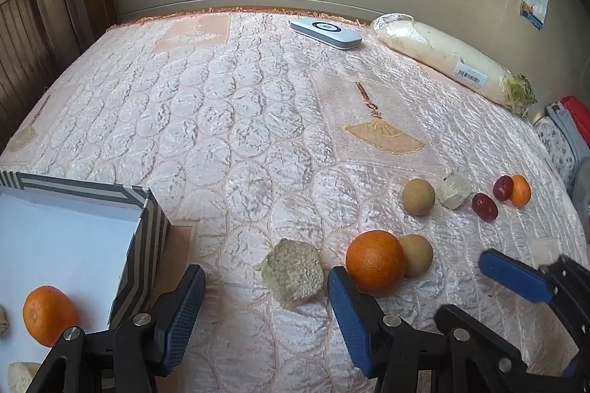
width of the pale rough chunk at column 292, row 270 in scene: 3 cm
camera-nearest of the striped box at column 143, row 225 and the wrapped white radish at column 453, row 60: the striped box
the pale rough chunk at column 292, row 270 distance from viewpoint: 11 cm
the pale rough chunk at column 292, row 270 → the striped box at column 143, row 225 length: 7 cm
